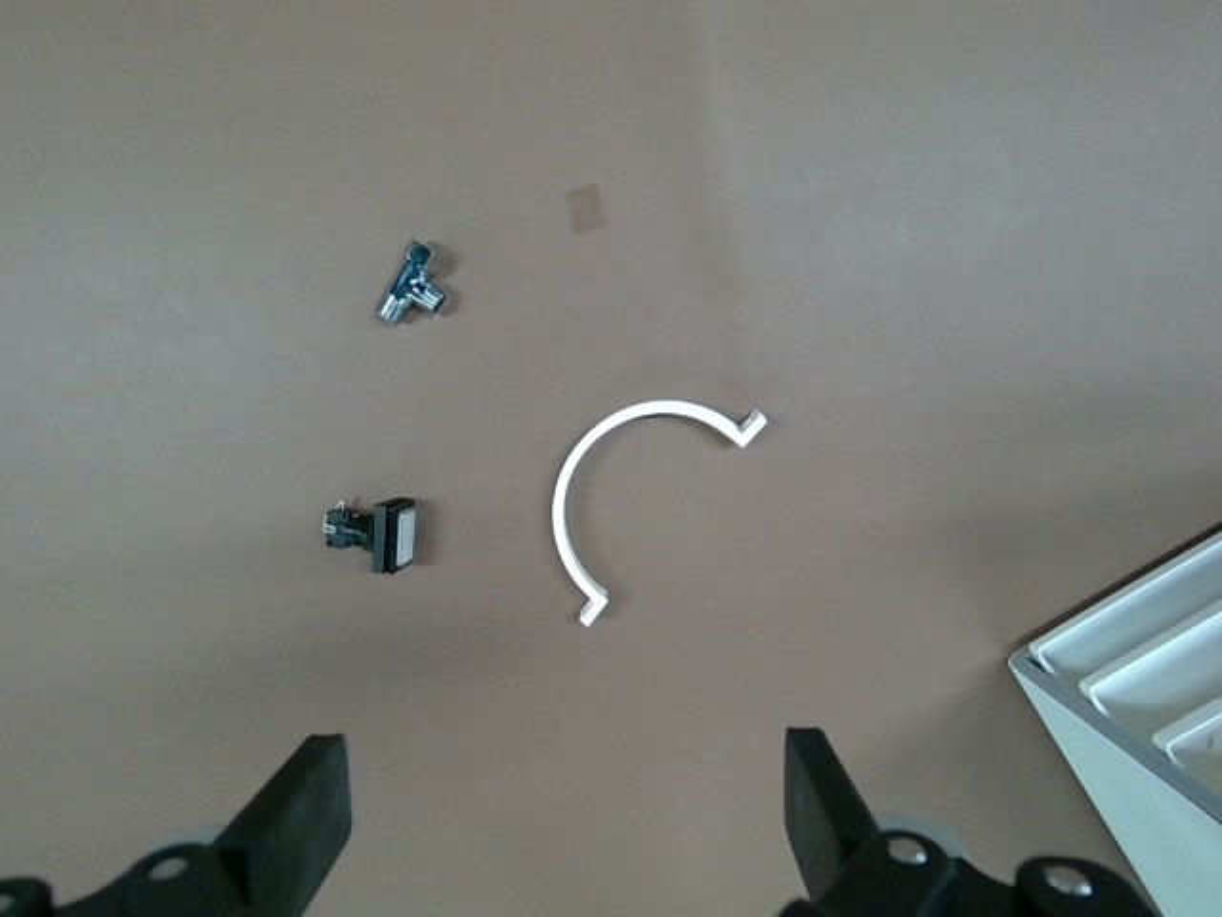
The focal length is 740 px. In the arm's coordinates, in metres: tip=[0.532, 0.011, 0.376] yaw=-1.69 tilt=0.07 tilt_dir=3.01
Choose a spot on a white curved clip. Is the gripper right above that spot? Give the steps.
White curved clip: pixel (585, 457)
Where the gripper would land: (603, 472)
Offset right in the image ~ -0.013 m
Offset up in the image ~ 0.011 m
Image right, in the arm's axes = (cos(yaw), sin(yaw)) = (cos(-1.69), sin(-1.69)) = (-0.119, -0.993)
Image up, in the arm's axes = (-sin(yaw), cos(yaw)) = (0.993, -0.119)
Move = offset right * image right + offset up * image up = -0.013 * (-0.119, -0.993) + 0.011 * (0.993, -0.119) = (0.012, 0.012) m
Goal = tip + move = (0.532, 0.011) + (0.012, 0.012) = (0.544, 0.023) m
Length of the move = sqrt(0.012**2 + 0.012**2) = 0.017 m
Lined up (within 0.02 m)? 0.017 < 0.02, so yes
